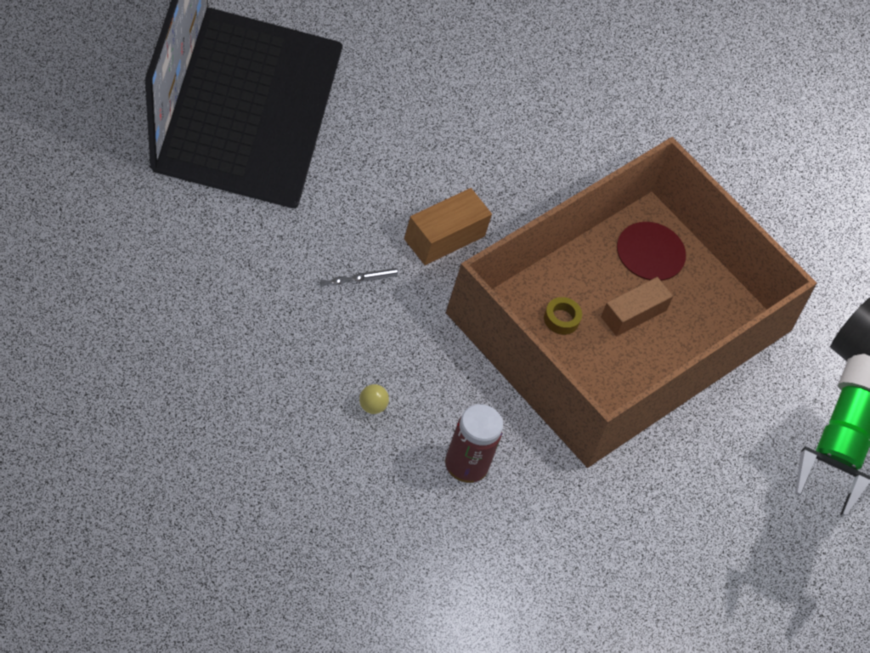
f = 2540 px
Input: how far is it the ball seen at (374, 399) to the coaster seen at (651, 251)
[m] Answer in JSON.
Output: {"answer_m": 0.51}
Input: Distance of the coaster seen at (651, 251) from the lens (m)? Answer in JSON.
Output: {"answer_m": 3.62}
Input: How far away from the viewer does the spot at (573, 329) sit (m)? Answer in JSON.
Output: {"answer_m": 3.51}
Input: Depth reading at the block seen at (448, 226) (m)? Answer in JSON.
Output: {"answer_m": 3.52}
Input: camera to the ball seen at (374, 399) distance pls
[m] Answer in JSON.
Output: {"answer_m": 3.36}
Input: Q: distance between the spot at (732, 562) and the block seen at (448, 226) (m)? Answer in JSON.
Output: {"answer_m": 0.61}
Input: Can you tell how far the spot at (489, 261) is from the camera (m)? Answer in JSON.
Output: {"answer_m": 3.45}
